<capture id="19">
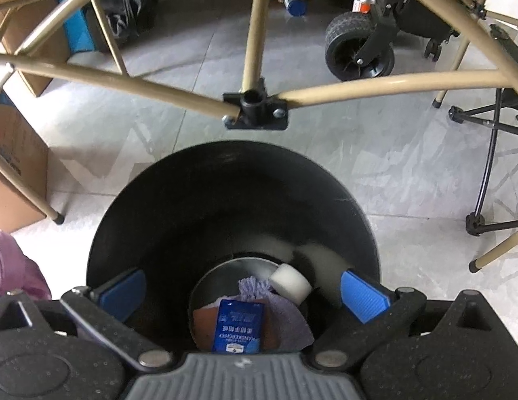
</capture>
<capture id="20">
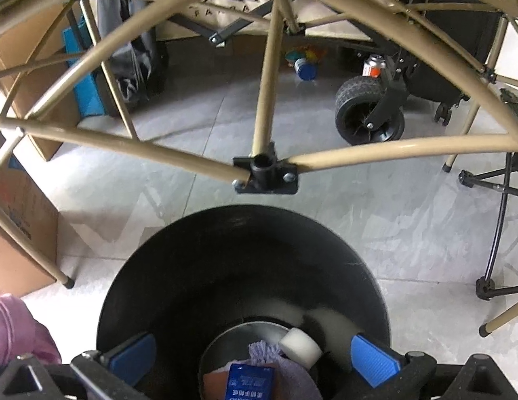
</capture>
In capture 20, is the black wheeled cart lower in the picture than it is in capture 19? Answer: Yes
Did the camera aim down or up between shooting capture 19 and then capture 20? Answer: Up
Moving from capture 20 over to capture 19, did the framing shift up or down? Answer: Down
